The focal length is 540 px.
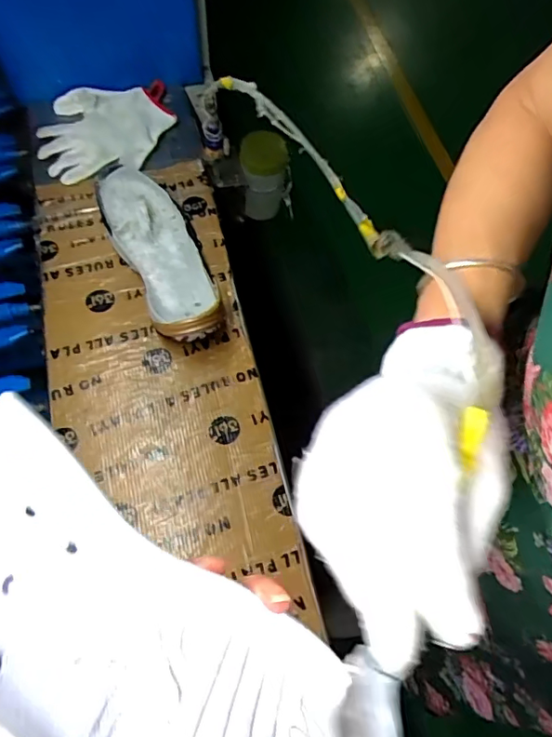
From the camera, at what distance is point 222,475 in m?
0.572

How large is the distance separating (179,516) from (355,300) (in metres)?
1.209

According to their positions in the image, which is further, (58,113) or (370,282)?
(370,282)

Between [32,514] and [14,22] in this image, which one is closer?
[32,514]

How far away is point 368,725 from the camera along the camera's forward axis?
9.13 inches

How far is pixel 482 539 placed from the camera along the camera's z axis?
0.765ft

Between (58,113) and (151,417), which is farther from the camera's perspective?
(58,113)

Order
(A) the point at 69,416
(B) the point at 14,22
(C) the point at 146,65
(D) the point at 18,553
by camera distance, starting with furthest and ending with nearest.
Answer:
(C) the point at 146,65 > (B) the point at 14,22 > (A) the point at 69,416 > (D) the point at 18,553

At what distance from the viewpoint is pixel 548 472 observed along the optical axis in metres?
0.246

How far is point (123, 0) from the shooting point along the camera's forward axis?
2.432ft

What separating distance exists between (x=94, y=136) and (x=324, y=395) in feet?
3.679

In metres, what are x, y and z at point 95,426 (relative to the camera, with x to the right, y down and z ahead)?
(-0.197, 0.063, 0.587)

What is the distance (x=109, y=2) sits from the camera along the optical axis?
75.5cm

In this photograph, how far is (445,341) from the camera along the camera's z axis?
28.6 centimetres

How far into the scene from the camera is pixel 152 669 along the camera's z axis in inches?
7.90

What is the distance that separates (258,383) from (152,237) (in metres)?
0.230

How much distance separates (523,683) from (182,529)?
1.070ft

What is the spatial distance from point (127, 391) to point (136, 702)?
1.460 feet

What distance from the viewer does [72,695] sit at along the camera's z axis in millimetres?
178

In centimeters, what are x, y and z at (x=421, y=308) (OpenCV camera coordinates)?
(8.9, -3.7, 33.0)

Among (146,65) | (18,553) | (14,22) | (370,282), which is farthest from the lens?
(370,282)

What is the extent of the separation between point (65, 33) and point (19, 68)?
0.152m

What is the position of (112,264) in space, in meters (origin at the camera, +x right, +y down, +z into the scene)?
(-0.211, -0.134, 0.694)
